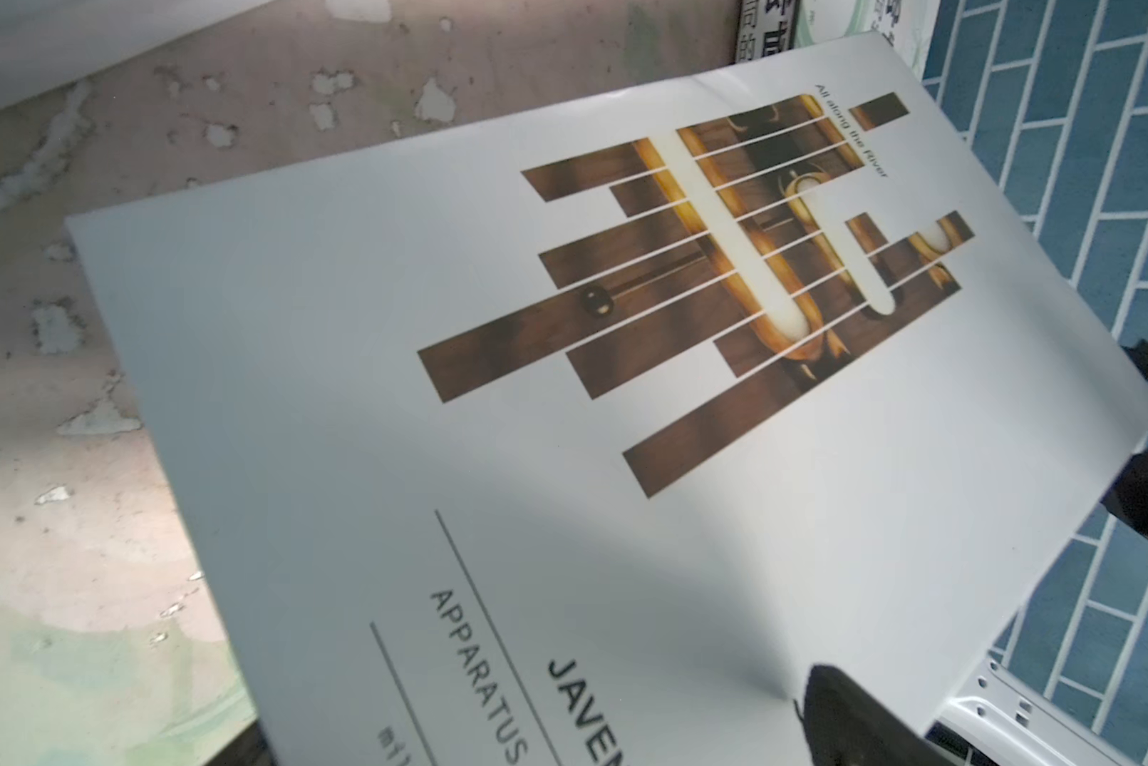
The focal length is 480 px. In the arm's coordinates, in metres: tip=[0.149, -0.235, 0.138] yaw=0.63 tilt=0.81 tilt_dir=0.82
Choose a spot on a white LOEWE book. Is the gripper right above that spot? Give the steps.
White LOEWE book: pixel (641, 398)
Where the gripper would land: (564, 691)
Offset right in the image: about 0.033 m
Offset up in the image: about 0.047 m
Image right, in the arm's axes = (cos(yaw), sin(yaw)) = (cos(0.63), sin(0.63)) = (0.808, 0.589)
Image up, in the arm's axes = (-sin(yaw), cos(yaw)) = (-0.589, 0.808)
Move = offset right * image right + offset up * image up = 0.033 * (0.808, 0.589) + 0.047 * (-0.589, 0.808) = (-0.001, 0.057) m
New position = tip + move = (0.149, -0.235) + (-0.001, 0.057) = (0.148, -0.178) m
Distance to move = sqrt((-0.001)^2 + 0.057^2) = 0.057 m
Lined up (within 0.02 m)? 0.057 >= 0.02, so no
